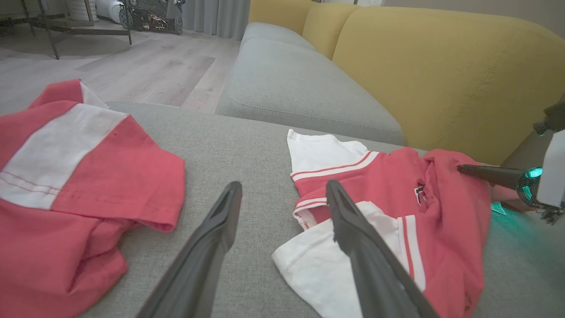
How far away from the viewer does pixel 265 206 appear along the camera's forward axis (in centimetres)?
22.0

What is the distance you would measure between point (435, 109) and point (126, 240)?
2.445ft

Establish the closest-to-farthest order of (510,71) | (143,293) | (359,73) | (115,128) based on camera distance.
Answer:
1. (143,293)
2. (115,128)
3. (510,71)
4. (359,73)

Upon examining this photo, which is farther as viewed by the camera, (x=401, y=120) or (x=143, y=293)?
(x=401, y=120)

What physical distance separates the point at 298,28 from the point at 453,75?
7.441 feet

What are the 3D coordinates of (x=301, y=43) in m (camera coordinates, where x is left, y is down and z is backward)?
(-0.149, -0.965, -1.651)

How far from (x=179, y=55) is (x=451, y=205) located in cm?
226.4

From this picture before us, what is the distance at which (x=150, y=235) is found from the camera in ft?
0.569

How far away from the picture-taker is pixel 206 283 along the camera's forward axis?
0.064 metres

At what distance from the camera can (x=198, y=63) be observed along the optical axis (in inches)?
72.38

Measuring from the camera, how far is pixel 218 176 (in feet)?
0.795

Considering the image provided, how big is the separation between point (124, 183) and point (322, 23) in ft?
6.476

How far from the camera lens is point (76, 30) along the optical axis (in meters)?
1.569

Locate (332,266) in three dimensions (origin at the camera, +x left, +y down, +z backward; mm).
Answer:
(-41, 81, -178)

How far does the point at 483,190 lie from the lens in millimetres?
263

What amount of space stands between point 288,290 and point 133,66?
73.81 inches

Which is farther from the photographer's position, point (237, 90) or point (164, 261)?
point (237, 90)

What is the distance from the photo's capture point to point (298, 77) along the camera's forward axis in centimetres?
70.5

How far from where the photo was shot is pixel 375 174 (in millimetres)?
290

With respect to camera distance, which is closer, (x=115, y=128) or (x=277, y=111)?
(x=115, y=128)

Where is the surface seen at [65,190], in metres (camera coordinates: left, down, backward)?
(0.160, 0.016, -0.153)

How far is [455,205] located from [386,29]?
3.109ft

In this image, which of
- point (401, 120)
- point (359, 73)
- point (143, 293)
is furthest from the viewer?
point (359, 73)
